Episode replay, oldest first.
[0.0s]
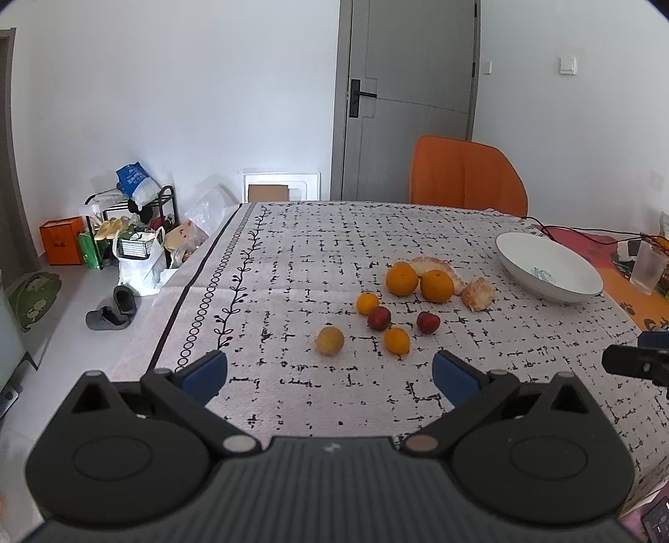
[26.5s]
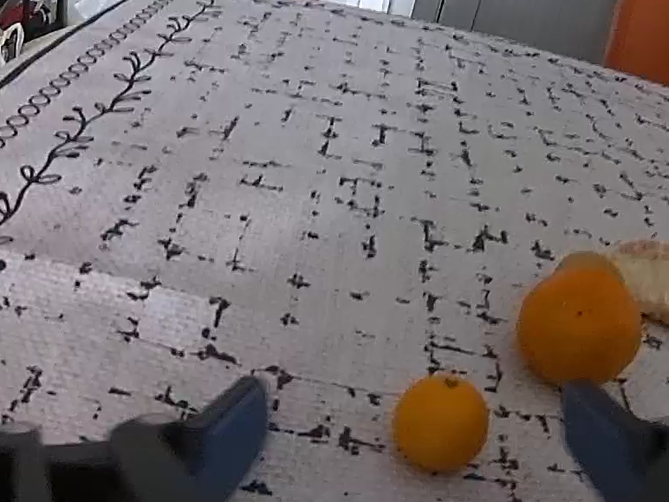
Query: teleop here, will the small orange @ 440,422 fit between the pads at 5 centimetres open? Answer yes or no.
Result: Yes.
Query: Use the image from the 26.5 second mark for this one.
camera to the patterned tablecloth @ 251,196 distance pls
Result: 23.6 centimetres.
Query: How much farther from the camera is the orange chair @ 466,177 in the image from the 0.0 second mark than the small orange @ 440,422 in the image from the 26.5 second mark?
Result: 79.1 centimetres.
